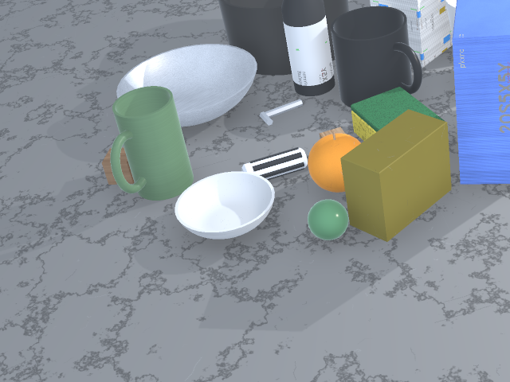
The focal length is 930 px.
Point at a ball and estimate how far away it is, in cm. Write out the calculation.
Position in the image: (327, 220)
Endpoints: (313, 205), (342, 233)
Size in the image = √((342 - 313)² + (233 - 205)²) = 40 px
Real size ≈ 3.8 cm
Distance = focal length · real size / size in the image = 930 · 3.8 / 40 = 88.3 cm
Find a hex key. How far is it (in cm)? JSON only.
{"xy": [279, 111], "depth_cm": 111.4}
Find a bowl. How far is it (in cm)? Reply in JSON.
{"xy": [197, 79], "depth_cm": 120.6}
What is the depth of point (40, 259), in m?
0.962
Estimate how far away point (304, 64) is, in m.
1.115
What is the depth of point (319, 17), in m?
1.087
